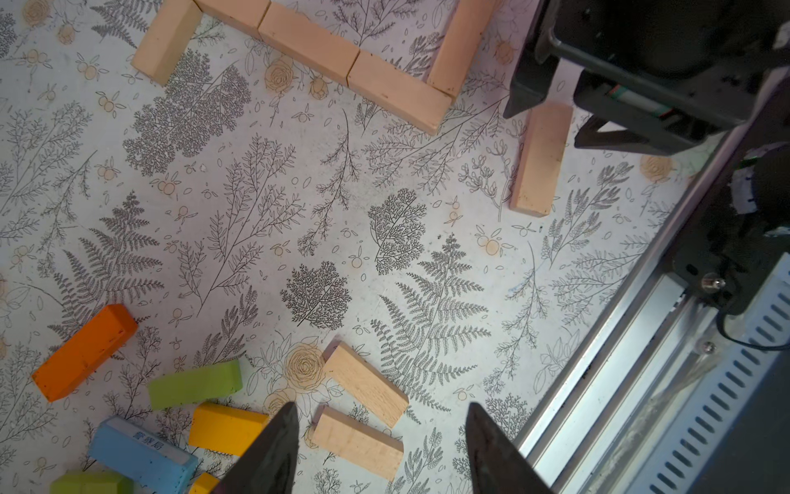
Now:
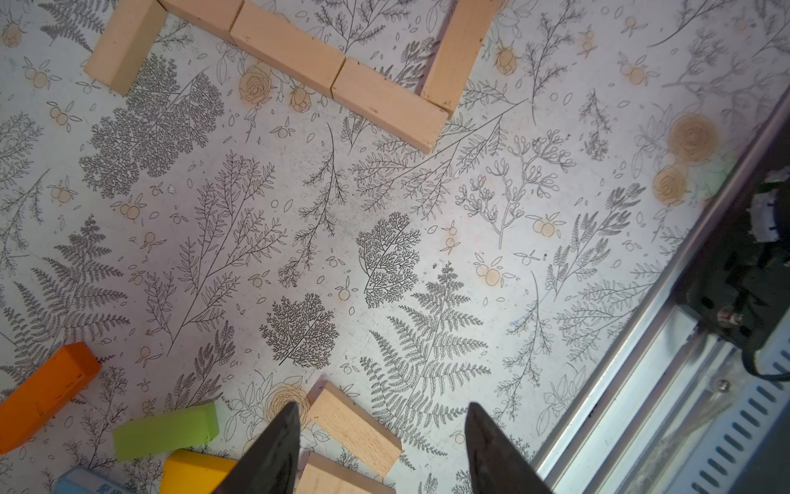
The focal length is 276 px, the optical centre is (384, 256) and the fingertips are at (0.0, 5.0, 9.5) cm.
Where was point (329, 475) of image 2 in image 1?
[342, 424]
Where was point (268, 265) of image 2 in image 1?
[288, 235]
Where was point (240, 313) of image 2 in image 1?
[263, 279]
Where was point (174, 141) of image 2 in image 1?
[206, 125]
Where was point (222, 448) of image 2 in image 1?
[245, 401]
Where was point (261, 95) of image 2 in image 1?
[284, 85]
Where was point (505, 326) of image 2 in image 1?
[504, 292]
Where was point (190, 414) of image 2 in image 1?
[216, 370]
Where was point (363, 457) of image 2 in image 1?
[373, 408]
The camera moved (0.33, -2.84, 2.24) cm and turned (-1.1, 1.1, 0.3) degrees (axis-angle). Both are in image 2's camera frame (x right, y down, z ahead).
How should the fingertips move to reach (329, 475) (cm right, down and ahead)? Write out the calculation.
Same point in image 1: (342, 424)
Lens distortion: small
Without the rotation = (342, 424) rotated by (1.1, -1.1, -0.3) degrees = (338, 418)
Shift in y = 418 - 475 = -57 px
Pixels from centre = 418 - 256 = 162 px
Depth = (focal length * move down - pixels from centre * move ahead) / shift = (276 * (-2.84) - 162 * 2.24) / (-57) = (-783.84 - 362.88) / (-57) = -1146.72 / (-57) = 20.1 cm
Right of the camera: about -4.0 cm
Down from the camera: about 14.9 cm
Offset = (right, down, depth) - fingertips = (-4.0, 14.9, 20.1) - (0.0, 5.0, 9.5) = (-4.0, 9.9, 10.6) cm
If I closed now, would that point be between the fingertips? no
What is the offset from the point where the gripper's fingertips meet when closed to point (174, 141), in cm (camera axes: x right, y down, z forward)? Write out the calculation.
Same point in image 1: (206, 125)
Lens distortion: small, but non-square pixels can throw off triangulation
Estimated depth: about 22.6 cm
Right of the camera: about -17.2 cm
Down from the camera: about -8.9 cm
Offset = (right, down, depth) - fingertips = (-17.2, -8.9, 22.6) - (0.0, 5.0, 9.5) = (-17.2, -13.9, 13.1) cm
If I closed now, would that point be between the fingertips? no
